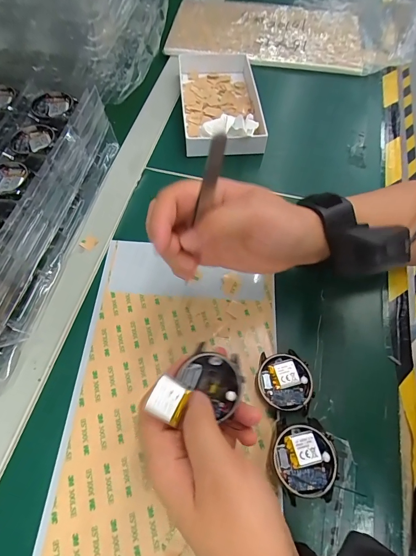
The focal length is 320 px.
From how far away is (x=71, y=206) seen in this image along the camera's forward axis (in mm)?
332

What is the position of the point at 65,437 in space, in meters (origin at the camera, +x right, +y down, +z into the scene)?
(-0.111, 0.124, 0.253)

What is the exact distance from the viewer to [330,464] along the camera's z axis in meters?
0.233

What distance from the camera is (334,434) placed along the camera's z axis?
0.256 metres

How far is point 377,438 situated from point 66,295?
0.295 meters

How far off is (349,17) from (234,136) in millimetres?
374

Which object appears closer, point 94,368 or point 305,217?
point 305,217

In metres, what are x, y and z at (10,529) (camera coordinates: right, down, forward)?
(-0.143, 0.182, 0.235)

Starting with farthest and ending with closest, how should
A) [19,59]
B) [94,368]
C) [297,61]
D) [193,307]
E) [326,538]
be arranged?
[297,61]
[19,59]
[193,307]
[94,368]
[326,538]

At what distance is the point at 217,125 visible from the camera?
38.0 cm

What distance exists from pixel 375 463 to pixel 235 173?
33.9 cm

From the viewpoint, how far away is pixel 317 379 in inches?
10.82

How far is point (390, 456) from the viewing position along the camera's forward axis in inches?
9.83

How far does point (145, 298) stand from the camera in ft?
1.017

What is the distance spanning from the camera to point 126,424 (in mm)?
259

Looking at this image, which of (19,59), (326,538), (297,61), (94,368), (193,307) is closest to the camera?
(326,538)

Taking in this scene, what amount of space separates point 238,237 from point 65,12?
0.316 metres

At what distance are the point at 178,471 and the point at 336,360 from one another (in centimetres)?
17.1

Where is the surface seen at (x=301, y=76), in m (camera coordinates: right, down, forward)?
(0.143, -0.307, 0.494)

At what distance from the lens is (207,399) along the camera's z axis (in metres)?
0.202

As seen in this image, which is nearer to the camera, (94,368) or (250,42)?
(94,368)

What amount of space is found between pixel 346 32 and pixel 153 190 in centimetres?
43.1

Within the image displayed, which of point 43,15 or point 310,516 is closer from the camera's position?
point 310,516
